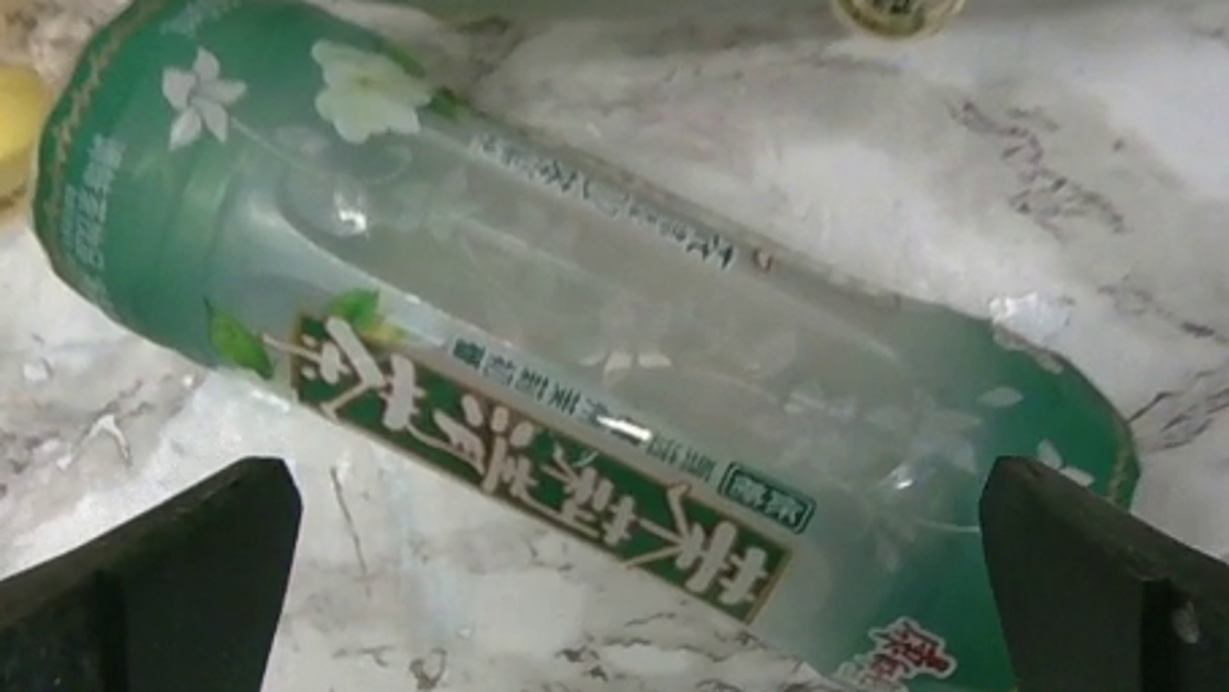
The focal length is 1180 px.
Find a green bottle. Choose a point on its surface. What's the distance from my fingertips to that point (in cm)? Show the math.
Where the fingertips would meet: pixel (630, 482), depth ~ 14.9 cm
Green bottle: pixel (744, 416), depth ~ 17.2 cm
Forward = object depth - fingertip depth = 17.2 - 14.9 = 2.3 cm
Right of the fingertips ~ 1.6 cm
Down from the fingertips ~ -0.7 cm
Straight-line distance = sqrt(forward**2 + right**2 + down**2) = sqrt(2.3**2 + 1.6**2 + (-0.7)**2) = 2.9 cm
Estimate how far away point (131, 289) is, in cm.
18.6
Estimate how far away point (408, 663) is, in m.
0.235
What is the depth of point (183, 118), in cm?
17.7
